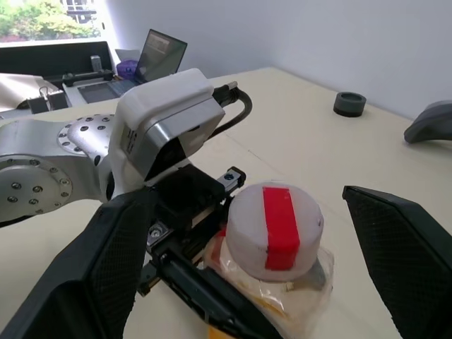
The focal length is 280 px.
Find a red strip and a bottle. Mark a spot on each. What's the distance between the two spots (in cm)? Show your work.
Red strip: at (283, 247), depth: about 10.7 cm
Bottle: at (267, 252), depth: about 11.0 cm
Difference in the image plane: about 0.6 cm
Depth difference = 11.0 - 10.7 = 0.3 cm
Straight-line distance = sqrt(difference in the image plane^2 + depth difference^2) = sqrt(0.6^2 + 0.3^2) = 0.7 cm
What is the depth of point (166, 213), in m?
0.154
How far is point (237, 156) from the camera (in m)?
0.456
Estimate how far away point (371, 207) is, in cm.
8.6
